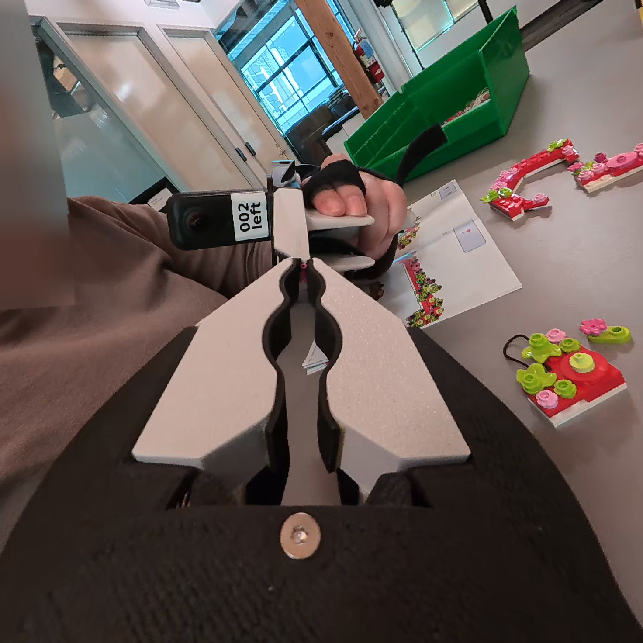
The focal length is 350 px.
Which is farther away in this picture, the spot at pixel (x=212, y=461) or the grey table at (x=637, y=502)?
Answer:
The grey table at (x=637, y=502).
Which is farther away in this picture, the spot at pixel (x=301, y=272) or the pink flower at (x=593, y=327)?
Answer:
The pink flower at (x=593, y=327).
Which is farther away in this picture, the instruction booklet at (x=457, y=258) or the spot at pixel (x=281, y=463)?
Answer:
The instruction booklet at (x=457, y=258).
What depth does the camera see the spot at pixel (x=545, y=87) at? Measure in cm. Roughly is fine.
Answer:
About 47 centimetres.
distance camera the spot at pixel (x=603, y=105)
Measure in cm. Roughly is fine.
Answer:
About 34 centimetres.
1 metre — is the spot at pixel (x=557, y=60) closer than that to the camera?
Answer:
Yes.
